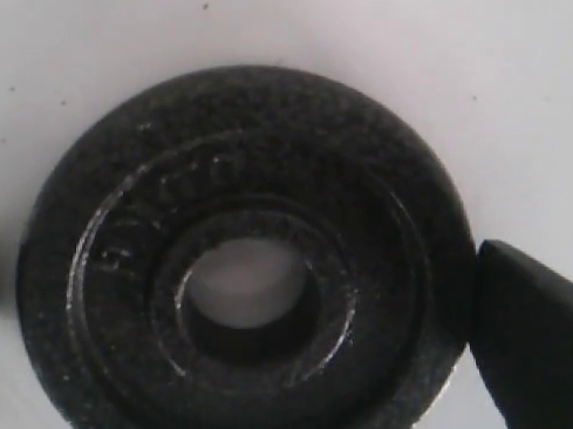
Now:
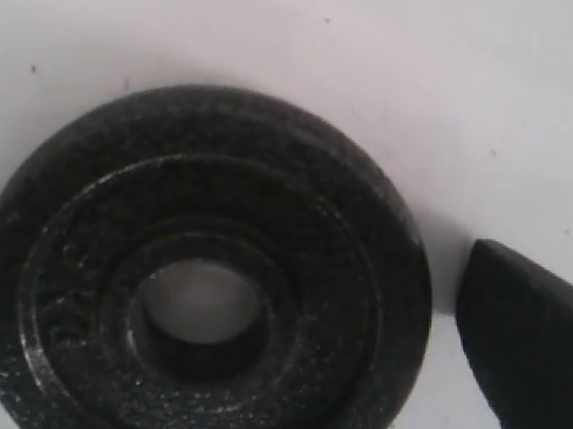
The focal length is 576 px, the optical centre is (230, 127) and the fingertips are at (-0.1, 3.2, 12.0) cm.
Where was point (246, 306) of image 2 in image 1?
[289, 291]
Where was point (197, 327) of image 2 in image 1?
[236, 312]
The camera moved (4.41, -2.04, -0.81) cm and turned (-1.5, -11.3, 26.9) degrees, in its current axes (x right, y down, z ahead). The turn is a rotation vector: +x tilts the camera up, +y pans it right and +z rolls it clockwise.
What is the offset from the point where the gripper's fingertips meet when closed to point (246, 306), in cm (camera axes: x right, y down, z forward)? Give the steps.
Same point in image 1: (289, 291)
Lens distortion: small
With the camera's turn undone = (289, 291) rotated by (1.5, 11.3, -26.9) degrees = (472, 210)
Parallax in x = 472 − 246 = 226 px
Pixels from centre = 472 − 230 = 242 px
Depth = (focal length × move right − pixels from centre × move ahead) ÷ parallax = (576 × 4.41 − 242 × (-0.81)) ÷ 226 = (2540.16 − (-196.02)) ÷ 226 = 2736.18 ÷ 226 = 12.1 cm
Right of the camera = (x − centre x) × depth ÷ focal length = (246 − 230) × 12.1 ÷ 576 = 0.3 cm
Down from the camera = (y − centre y) × depth ÷ focal length = (306 − 127) × 12.1 ÷ 576 = 3.8 cm
From the fingertips = (right, down, depth) − fingertips = (0.3, 3.8, 12.1) − (-0.1, 3.2, 12.0) = (0.4, 0.6, 0.1) cm
If I closed now, would that point be between the fingertips? yes
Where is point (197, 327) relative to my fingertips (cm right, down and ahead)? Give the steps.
Same point in image 1: (236, 312)
Lens distortion: small
With the camera's turn undone = (236, 312) rotated by (1.5, 11.3, -26.9) degrees = (430, 252)
Parallax in x = 430 − 197 = 233 px
Pixels from centre = 430 − 230 = 200 px
Depth = (focal length × move right − pixels from centre × move ahead) ÷ parallax = (576 × 4.41 − 200 × (-0.81)) ÷ 233 = (2540.16 − (-162)) ÷ 233 = 2702.16 ÷ 233 = 11.6 cm
Right of the camera = (x − centre x) × depth ÷ focal length = (197 − 230) × 11.6 ÷ 576 = -0.7 cm
Down from the camera = (y − centre y) × depth ÷ focal length = (327 − 127) × 11.6 ÷ 576 = 4.0 cm
From the fingertips = (right, down, depth) − fingertips = (-0.7, 4.0, 11.6) − (-0.1, 3.2, 12.0) = (-0.6, 0.8, -0.4) cm
If I closed now, would that point be between the fingertips? yes
